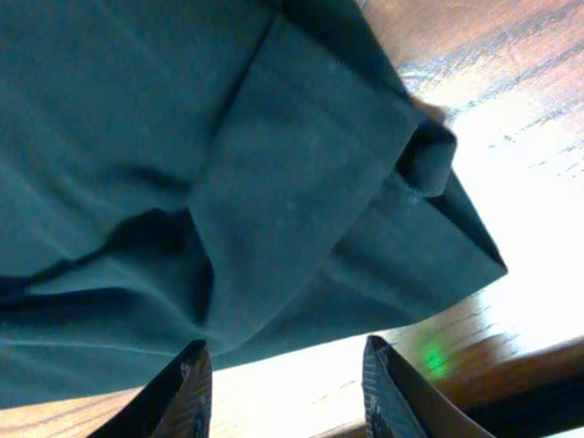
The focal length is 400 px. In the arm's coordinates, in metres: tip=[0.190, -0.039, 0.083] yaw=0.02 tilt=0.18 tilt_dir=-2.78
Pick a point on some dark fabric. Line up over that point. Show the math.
Dark fabric: pixel (170, 159)
Where the gripper would land: (321, 205)
Offset right in the picture ~ -0.071 m
Offset up in the picture ~ 0.013 m
Picture right, in the arm's axes = (cos(yaw), sin(yaw)) = (cos(0.02), sin(0.02)) = (1.000, 0.020)
Picture up, in the arm's axes = (-sin(yaw), cos(yaw)) = (-0.020, 1.000)
Move = offset right * picture right + offset up * picture up = -0.071 * (1.000, 0.020) + 0.013 * (-0.020, 1.000) = (-0.071, 0.012) m
New position = tip + move = (0.190, -0.039) + (-0.071, 0.012) = (0.119, -0.027) m
Length of the move = sqrt((-0.071)**2 + 0.012**2) = 0.072 m
Lined up before the move (within 0.02 m)? 0.072 >= 0.02, so no
